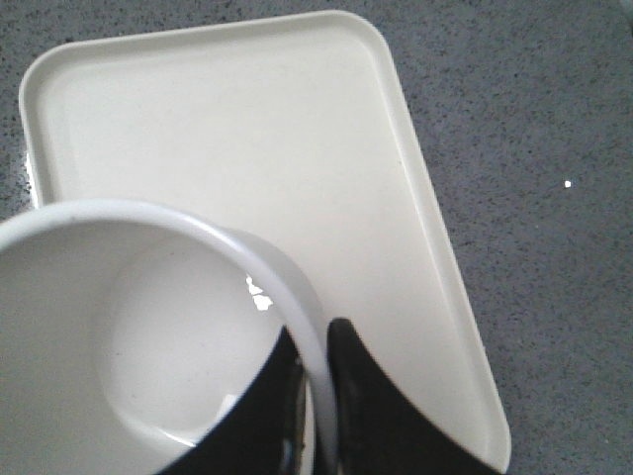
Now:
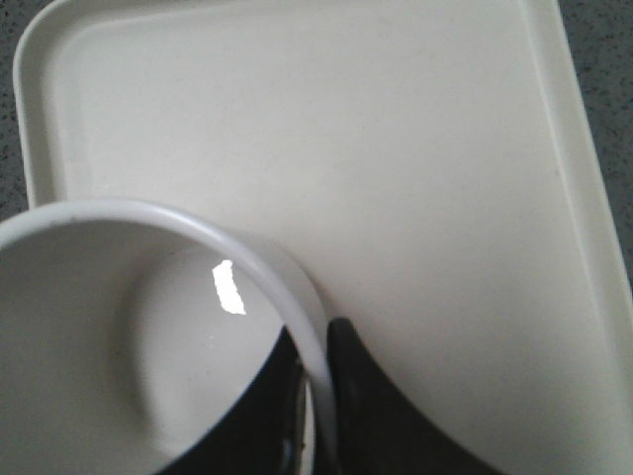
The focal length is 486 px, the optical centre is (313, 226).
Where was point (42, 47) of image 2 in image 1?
[38, 82]
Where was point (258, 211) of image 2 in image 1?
[204, 195]
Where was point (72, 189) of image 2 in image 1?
[64, 184]
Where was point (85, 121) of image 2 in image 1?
[72, 135]
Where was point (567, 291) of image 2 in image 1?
[410, 240]
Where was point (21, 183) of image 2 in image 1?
[23, 181]
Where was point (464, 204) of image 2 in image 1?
[343, 186]
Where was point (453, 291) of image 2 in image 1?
[339, 243]
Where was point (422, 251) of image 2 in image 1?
[318, 218]
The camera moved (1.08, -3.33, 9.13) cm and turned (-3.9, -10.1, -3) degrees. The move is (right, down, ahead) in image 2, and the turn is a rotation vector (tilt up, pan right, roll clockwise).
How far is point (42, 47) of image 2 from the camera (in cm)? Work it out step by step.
In image 1: (38, 82)
Lens distortion: small
Without the rotation = (38, 82) rotated by (3.9, 10.1, 3) degrees = (145, 47)
Parallax in x = 145 - 42 = 103 px
Pixels from centre = 145 - 313 = -168 px
Depth = (focal length · move right - pixels from centre · move ahead) / parallax = (486 · 1.08 - (-168) · 9.13) / 103 = (524.88 - (-1533.84)) / 103 = 2058.72 / 103 = 20.0 cm
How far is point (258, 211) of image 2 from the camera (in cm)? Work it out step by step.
In image 1: (204, 195)
Lens distortion: small
Without the rotation = (204, 195) rotated by (3.9, 10.1, 3) degrees = (294, 159)
Parallax in y = 159 - 211 = -52 px
Pixels from centre = 159 - 226 = -67 px
Depth = (focal length · move down - pixels from centre · move ahead) / parallax = (486 · (-3.33) - (-67) · 9.13) / (-52) = (-1618.38 - (-611.71)) / (-52) = -1006.67 / (-52) = 19.4 cm
